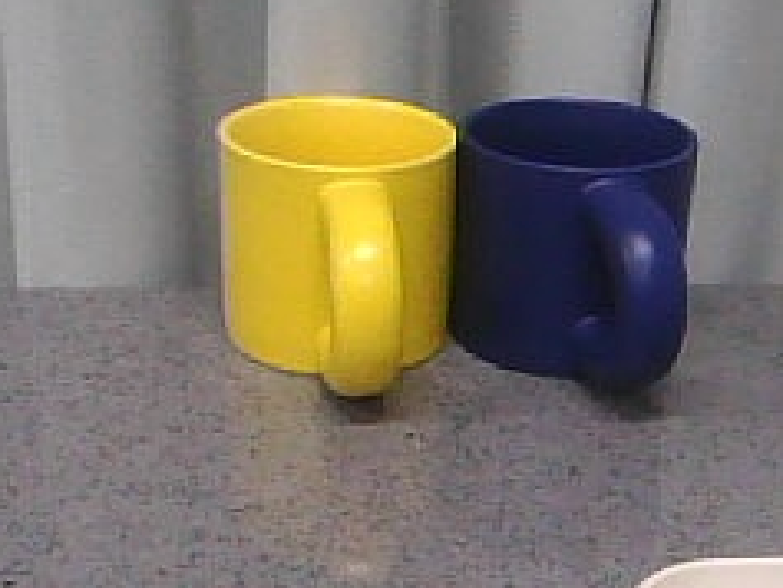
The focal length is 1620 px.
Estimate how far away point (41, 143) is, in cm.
64.0
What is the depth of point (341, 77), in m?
0.632
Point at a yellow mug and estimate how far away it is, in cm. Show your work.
Position in the image: (332, 180)
Edges: (223, 246), (450, 246)
Apparent size = 450 - 223 = 227 px
Physical size ≈ 8.4 cm
Depth = focal length × physical size / apparent size = 1620 × 8.4 / 227 = 59.9 cm
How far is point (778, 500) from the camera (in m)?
0.529
